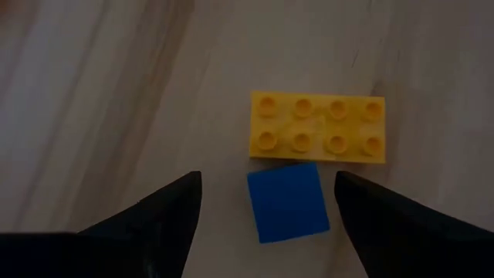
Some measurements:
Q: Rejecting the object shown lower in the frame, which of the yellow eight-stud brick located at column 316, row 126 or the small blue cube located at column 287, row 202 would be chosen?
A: the yellow eight-stud brick
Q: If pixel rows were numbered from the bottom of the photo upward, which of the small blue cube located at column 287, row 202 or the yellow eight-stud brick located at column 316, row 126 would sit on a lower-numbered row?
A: the small blue cube
